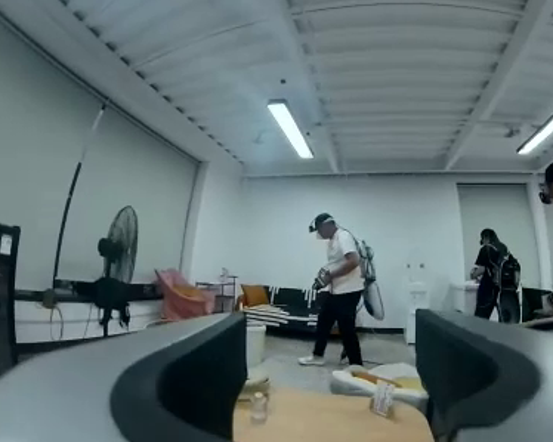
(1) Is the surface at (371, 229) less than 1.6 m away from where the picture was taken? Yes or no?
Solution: No
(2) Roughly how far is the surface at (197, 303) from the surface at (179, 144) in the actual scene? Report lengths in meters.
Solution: ~2.20 m
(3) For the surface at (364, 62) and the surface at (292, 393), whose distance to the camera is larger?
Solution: The surface at (364, 62)
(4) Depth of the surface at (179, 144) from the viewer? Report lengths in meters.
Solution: ~3.22 m
